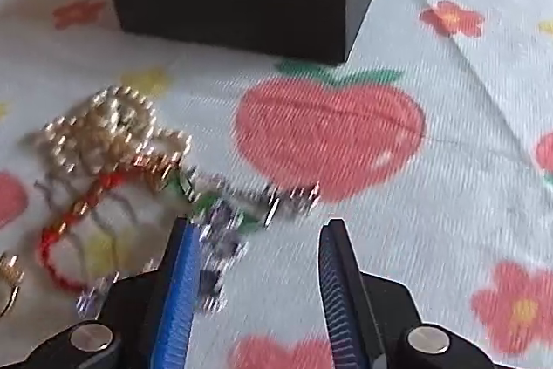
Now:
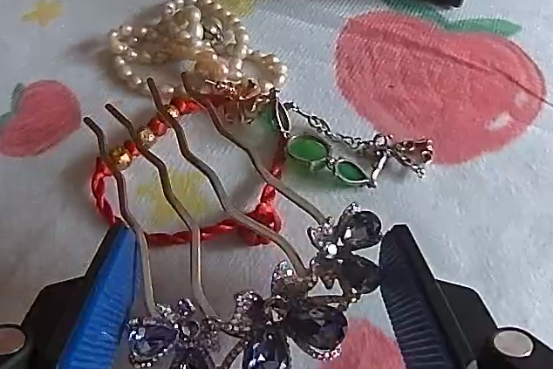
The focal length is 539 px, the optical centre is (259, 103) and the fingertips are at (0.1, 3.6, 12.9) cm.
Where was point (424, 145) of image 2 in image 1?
[311, 189]
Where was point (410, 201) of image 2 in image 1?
[299, 237]
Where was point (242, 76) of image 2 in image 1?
[152, 152]
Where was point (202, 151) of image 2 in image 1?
[125, 216]
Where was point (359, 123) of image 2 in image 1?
[255, 178]
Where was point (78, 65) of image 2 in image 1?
[23, 157]
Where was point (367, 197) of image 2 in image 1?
[262, 238]
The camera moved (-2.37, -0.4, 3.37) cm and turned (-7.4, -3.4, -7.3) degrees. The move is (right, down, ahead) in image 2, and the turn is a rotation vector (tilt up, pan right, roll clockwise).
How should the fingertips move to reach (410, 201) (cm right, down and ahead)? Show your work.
Same point in image 1: (299, 237)
Lens distortion: small
Without the rotation = (299, 237) rotated by (7.4, 3.4, 7.3) degrees = (317, 172)
Disparity in x = 317 - 410 = -93 px
Pixels from centre = 317 - 259 = 58 px
Depth = (focal length * move right - pixels from centre * move ahead) / disparity = (539 * (-2.37) - 58 * 3.37) / (-93) = (-1277.43 - 195.46) / (-93) = -1472.89 / (-93) = 15.8 cm
Right of the camera: about 4.6 cm
Down from the camera: about 3.0 cm
Offset = (right, down, depth) - fingertips = (4.6, 3.0, 15.8) - (0.1, 3.6, 12.9) = (4.5, -0.6, 2.9) cm
Would closing now pinch that exact spot? no
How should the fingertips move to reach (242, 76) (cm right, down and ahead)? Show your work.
Same point in image 1: (152, 152)
Lens distortion: small
Without the rotation = (152, 152) rotated by (7.4, 3.4, 7.3) degrees = (184, 70)
Disparity in x = 184 - 242 = -58 px
Pixels from centre = 184 - 259 = -75 px
Depth = (focal length * move right - pixels from centre * move ahead) / disparity = (539 * (-2.37) - (-75) * 3.37) / (-58) = (-1277.43 - (-252.75)) / (-58) = -1024.68 / (-58) = 17.7 cm
Right of the camera = (x - centre x) * depth / focal length = (242 - 259) * 17.7 / 539 = -0.6 cm
Down from the camera = (y - centre y) * depth / focal length = (76 - 103) * 17.7 / 539 = -0.9 cm
Offset = (right, down, depth) - fingertips = (-0.6, -0.9, 17.7) - (0.1, 3.6, 12.9) = (-0.7, -4.5, 4.8) cm
Would closing now pinch that exact spot? no
